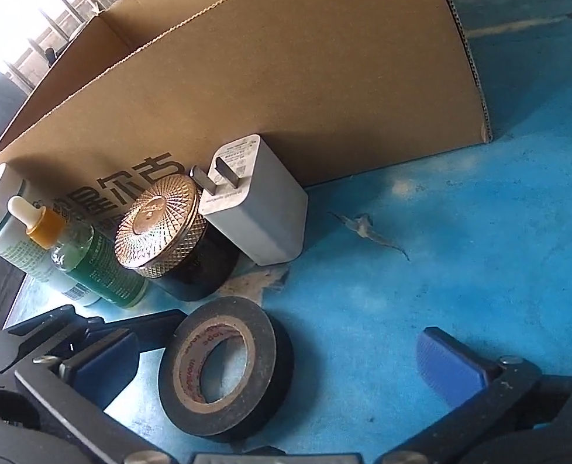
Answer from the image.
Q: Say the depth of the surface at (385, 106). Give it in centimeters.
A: 18.5
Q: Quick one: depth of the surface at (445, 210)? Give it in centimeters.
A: 18.8
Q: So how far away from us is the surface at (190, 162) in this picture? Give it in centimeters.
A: 23.4
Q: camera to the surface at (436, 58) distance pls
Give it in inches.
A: 6.3
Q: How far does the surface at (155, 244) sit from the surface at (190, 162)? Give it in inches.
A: 2.1
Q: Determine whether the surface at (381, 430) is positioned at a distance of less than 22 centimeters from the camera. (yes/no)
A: Yes.
